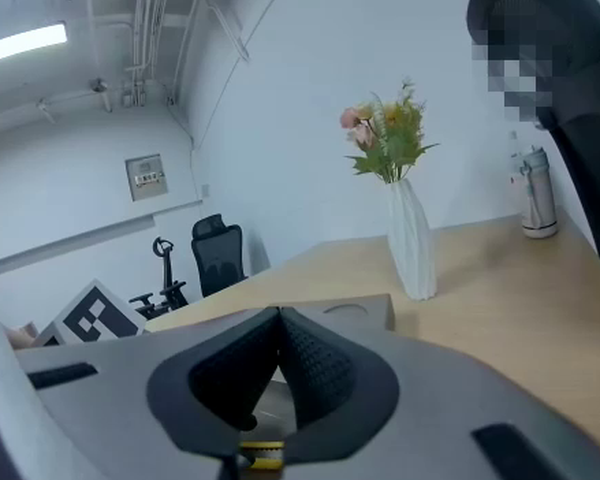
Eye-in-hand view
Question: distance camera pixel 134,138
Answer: 198.5 cm

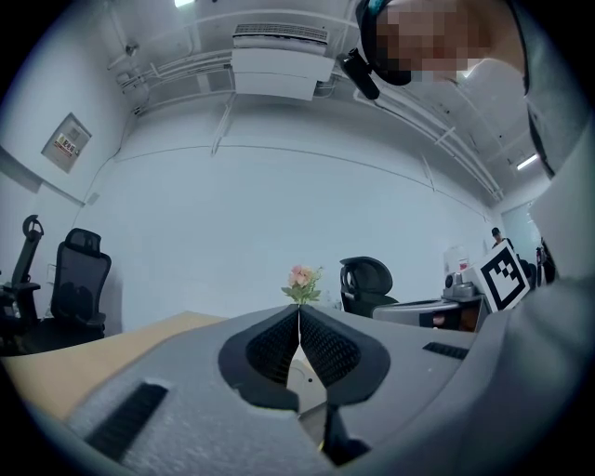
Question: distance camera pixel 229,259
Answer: 88.1 cm

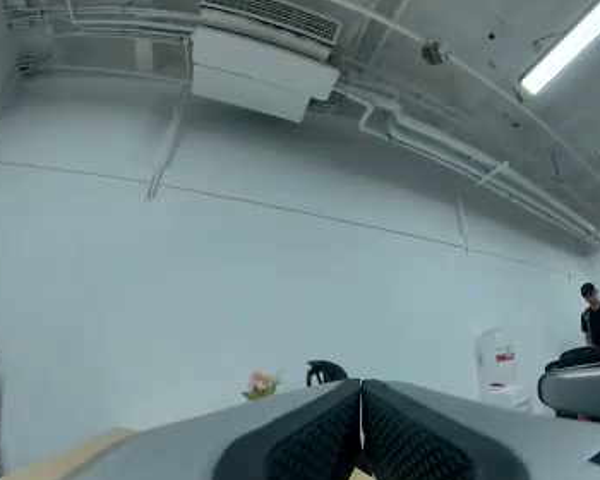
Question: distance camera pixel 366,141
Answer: 241.0 cm

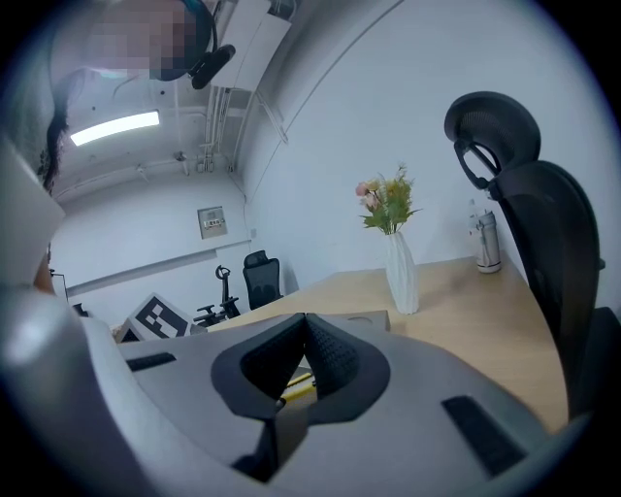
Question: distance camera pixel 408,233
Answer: 65.3 cm

